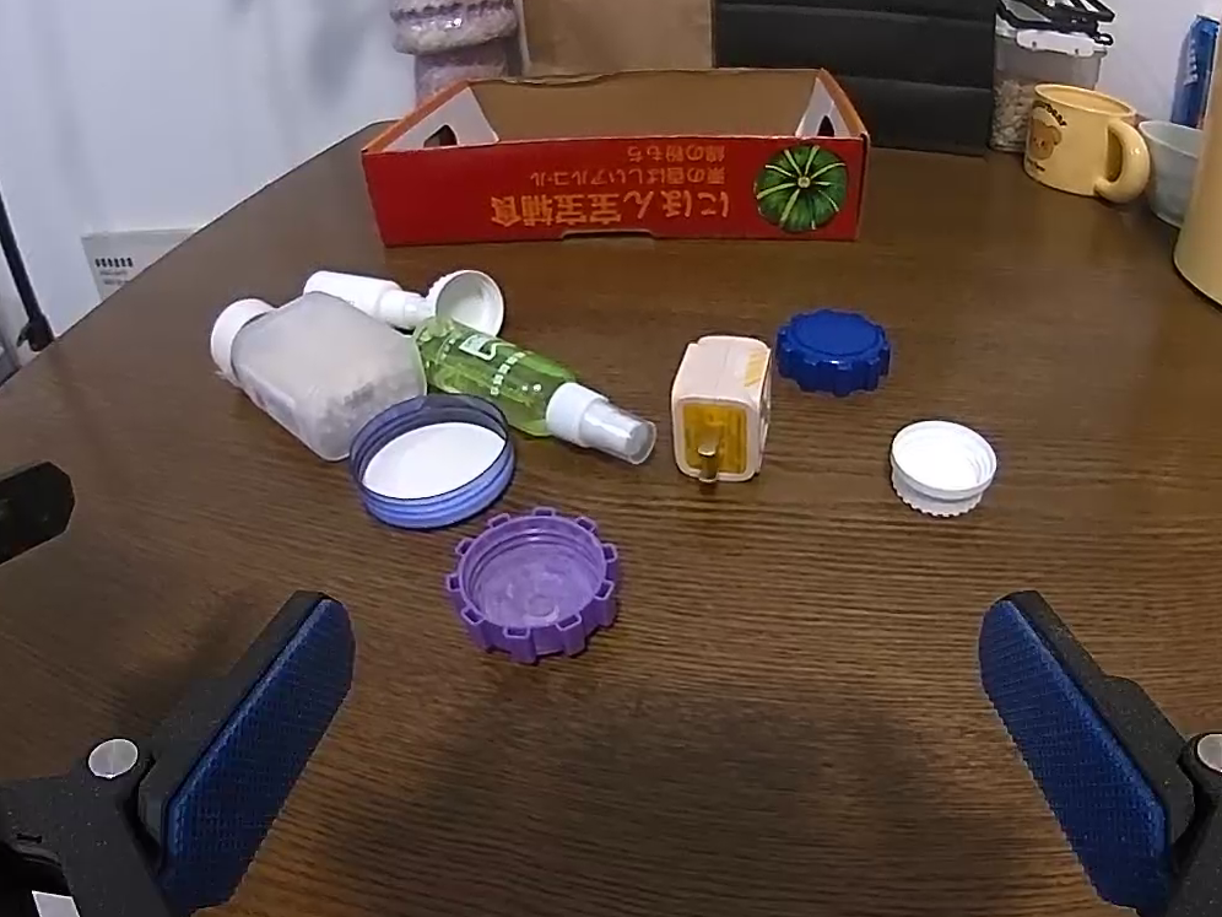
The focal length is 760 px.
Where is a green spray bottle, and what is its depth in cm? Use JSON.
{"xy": [522, 382], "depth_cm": 29.7}
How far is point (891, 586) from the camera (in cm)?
23.8
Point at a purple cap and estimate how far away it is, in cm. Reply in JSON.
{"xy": [536, 581], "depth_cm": 23.1}
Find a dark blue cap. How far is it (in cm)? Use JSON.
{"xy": [834, 351], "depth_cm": 32.6}
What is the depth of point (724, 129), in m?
0.641
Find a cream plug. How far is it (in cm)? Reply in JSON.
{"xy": [720, 406], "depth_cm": 26.7}
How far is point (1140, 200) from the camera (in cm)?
53.6
